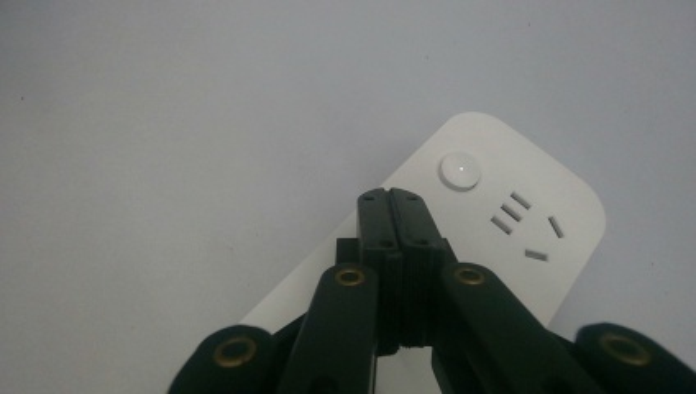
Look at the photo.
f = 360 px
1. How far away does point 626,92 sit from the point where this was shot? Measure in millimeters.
197
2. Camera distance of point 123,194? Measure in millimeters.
147
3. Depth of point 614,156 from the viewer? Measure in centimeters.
17.8
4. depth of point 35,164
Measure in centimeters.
14.9
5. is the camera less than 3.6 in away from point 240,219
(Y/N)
N
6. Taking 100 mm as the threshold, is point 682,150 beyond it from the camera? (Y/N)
Y
